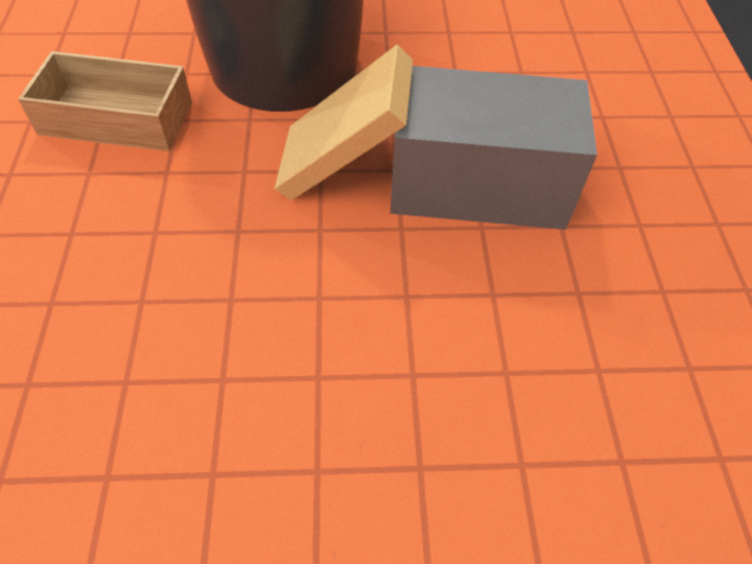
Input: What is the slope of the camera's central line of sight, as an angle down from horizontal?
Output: 55 degrees
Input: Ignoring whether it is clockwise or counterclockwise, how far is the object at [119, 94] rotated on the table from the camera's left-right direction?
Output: 8 degrees
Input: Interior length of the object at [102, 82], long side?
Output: 6.3 cm
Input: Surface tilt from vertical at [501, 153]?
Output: 0 degrees
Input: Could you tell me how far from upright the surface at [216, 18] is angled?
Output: 2 degrees
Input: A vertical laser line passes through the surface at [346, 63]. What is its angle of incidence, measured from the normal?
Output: 84 degrees
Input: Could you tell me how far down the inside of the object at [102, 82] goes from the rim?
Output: 2.0 cm
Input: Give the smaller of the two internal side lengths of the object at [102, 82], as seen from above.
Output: 3.3 cm
